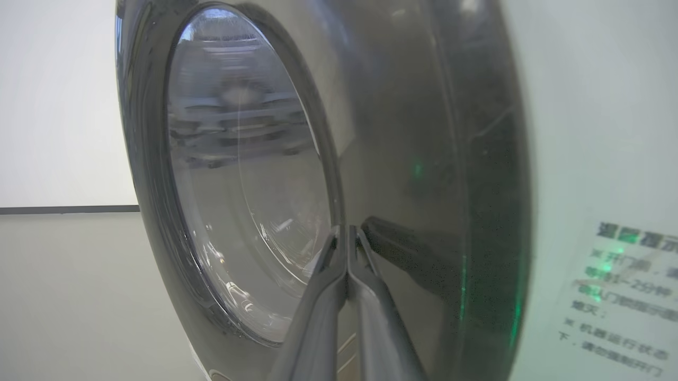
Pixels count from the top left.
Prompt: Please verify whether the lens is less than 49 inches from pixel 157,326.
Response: yes

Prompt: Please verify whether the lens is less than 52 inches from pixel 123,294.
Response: yes

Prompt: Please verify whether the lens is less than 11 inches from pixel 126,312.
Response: no

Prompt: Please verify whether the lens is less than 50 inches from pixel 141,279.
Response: yes

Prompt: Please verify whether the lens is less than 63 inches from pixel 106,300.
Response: yes

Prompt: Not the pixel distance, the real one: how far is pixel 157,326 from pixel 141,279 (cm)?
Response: 21.7 centimetres

